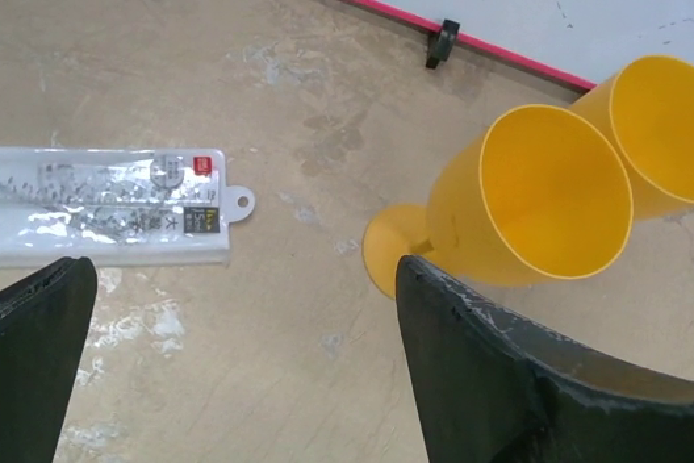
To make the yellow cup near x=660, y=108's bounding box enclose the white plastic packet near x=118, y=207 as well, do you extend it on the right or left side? left
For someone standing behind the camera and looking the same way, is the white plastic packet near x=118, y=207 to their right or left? left
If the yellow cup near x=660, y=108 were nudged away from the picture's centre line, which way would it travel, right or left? right
